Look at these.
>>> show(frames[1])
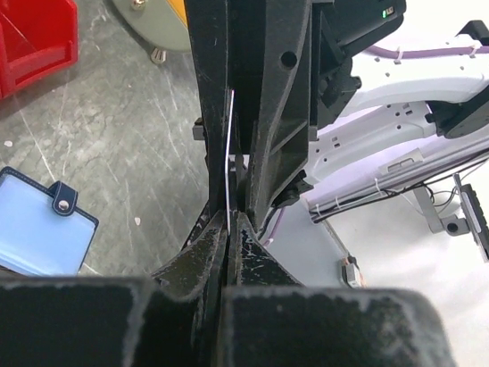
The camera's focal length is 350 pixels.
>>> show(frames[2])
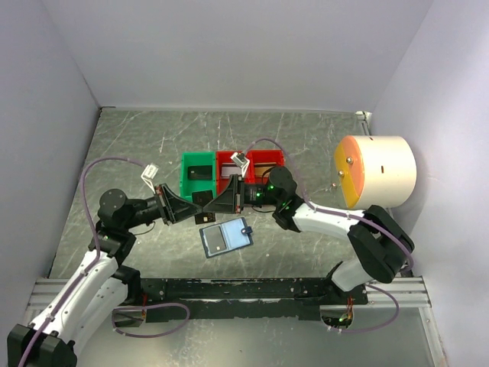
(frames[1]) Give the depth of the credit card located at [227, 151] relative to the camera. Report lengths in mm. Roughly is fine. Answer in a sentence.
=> Along the camera's viewing axis, the credit card located at [227, 151] is 157 millimeters out.
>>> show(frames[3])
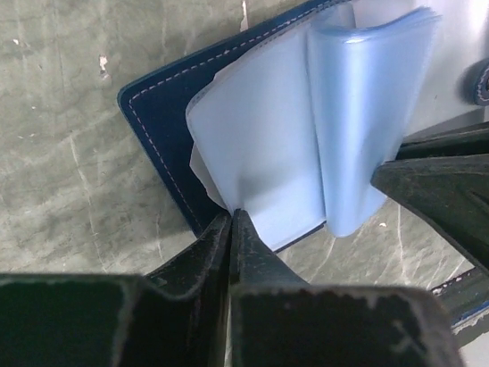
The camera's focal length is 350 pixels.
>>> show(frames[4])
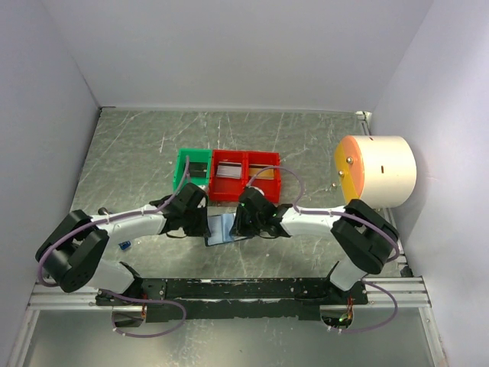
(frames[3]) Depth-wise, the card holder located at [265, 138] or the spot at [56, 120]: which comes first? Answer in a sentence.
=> Depth-wise, of the card holder located at [265, 138] and the spot at [56, 120], the nearer is the spot at [56, 120].
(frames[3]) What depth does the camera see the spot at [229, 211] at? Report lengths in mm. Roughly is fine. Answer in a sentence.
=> The spot at [229, 211] has a depth from the camera of 141 millimeters.
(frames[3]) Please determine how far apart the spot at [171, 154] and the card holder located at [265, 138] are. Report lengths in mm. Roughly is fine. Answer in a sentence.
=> distance from the spot at [171, 154] to the card holder located at [265, 138] is roughly 35 millimeters
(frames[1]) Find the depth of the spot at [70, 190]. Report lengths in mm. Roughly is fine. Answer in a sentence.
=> The depth of the spot at [70, 190] is 348 millimeters.
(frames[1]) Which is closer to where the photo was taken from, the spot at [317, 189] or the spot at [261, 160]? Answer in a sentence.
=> Looking at the spot at [317, 189] and the spot at [261, 160], the camera sits closer to the spot at [261, 160].
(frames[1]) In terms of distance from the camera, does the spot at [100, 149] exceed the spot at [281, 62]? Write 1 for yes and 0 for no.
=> 1
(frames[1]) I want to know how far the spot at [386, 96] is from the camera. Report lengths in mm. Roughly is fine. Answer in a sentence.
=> The z-distance from the camera to the spot at [386, 96] is 346 millimeters.
